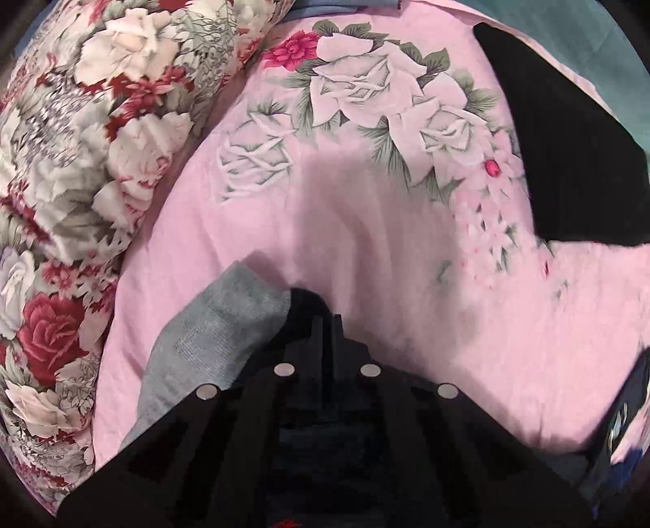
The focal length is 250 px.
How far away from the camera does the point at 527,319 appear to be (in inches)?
5.08

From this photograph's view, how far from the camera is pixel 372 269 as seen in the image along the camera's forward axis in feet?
0.464

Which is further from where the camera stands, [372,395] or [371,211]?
[371,211]

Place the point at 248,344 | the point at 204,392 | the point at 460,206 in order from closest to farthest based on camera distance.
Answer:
the point at 204,392 < the point at 248,344 < the point at 460,206

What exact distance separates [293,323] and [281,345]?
0.045 feet

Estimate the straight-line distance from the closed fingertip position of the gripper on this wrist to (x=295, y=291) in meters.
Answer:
0.023

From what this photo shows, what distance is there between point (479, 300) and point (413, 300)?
0.046 m

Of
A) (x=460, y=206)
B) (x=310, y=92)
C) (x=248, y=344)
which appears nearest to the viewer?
(x=248, y=344)

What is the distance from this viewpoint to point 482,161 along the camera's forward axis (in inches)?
5.58

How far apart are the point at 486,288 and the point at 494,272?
0.013 m

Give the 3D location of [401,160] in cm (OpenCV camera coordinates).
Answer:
(5.1, -6.5, 15.1)

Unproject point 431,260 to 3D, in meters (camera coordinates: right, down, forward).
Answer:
(0.064, 0.001, 0.140)

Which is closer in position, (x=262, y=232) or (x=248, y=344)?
(x=248, y=344)

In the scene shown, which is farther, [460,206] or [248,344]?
[460,206]

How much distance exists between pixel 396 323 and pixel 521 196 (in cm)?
13.4

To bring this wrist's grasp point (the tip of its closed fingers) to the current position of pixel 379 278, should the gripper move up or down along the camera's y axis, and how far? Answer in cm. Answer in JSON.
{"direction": "up", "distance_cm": 2.4}

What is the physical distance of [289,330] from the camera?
4.87 inches

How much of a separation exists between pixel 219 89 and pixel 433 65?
181 mm

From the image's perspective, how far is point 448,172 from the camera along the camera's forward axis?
0.145 m

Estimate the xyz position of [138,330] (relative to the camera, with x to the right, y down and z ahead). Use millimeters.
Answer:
(-134, 52, 138)

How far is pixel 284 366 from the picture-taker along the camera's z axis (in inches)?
3.14

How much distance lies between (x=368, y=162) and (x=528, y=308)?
15.2cm

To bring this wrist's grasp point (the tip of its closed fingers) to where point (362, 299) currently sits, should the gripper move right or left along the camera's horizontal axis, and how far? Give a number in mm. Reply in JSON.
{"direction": "right", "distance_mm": 22}

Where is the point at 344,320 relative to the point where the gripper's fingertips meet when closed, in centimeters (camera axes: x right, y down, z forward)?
(1.1, -0.1, 0.7)

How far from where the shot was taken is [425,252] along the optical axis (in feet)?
0.463

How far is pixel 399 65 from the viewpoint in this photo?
15.4 centimetres

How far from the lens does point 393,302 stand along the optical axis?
0.451 ft
